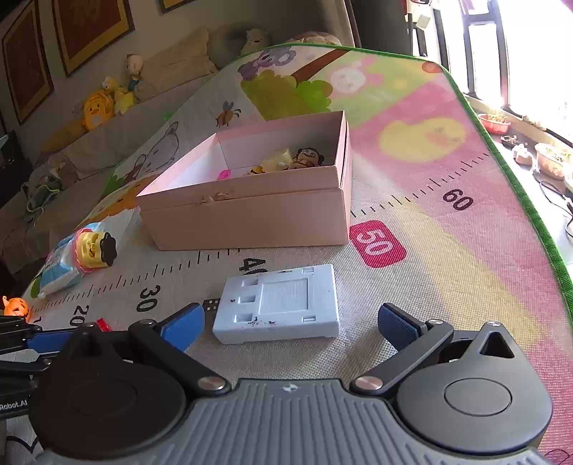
Input: How far away does the white USB hub near 283,304 sit from the point where this was shot?
Output: 15.7 cm.
Input: Which object has the greater depth, the spot at pixel 127,246 or the open pink box near 250,211?
Output: The spot at pixel 127,246.
Input: Need to know the nearer one: the spot at pixel 480,135 or the spot at pixel 454,61.
Output: The spot at pixel 480,135.
Input: Can you tell if the spot at pixel 236,49 is closer to the camera than the spot at pixel 219,215?
Output: No.
Input: Range to the spot at pixel 432,297?
Output: 15.2 cm.
